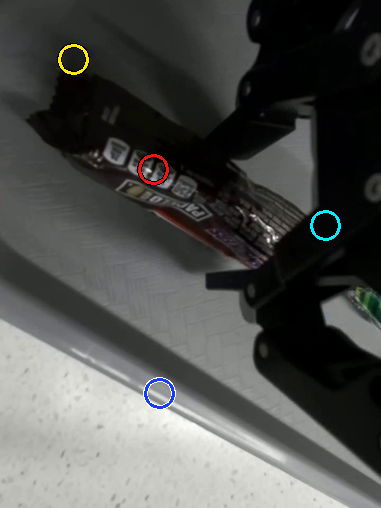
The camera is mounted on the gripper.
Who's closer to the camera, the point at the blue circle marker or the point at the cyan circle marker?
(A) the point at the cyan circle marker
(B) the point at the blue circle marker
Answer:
A
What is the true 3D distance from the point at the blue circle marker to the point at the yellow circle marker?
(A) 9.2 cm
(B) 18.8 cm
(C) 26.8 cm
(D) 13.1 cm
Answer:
D
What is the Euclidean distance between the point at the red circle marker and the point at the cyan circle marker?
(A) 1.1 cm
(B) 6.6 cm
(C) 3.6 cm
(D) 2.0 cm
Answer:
B
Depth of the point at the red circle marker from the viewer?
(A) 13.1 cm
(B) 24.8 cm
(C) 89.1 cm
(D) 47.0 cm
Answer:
A
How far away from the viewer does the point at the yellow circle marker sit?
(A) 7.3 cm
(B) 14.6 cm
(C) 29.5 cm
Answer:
B
